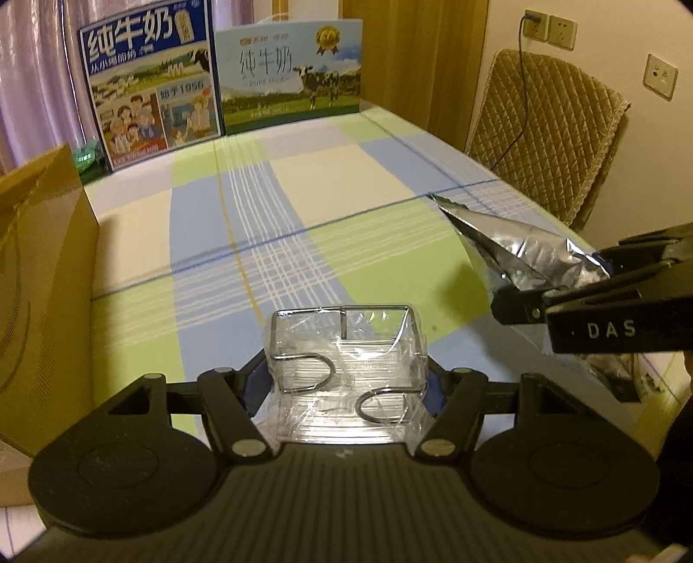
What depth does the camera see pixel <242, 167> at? ~43.2 cm
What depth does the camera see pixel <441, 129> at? ~92.5 cm
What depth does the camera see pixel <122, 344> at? ~22.6 cm
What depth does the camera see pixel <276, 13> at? ~76.4 cm
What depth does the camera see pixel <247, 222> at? ~34.2 cm
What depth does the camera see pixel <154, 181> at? ~41.3 cm
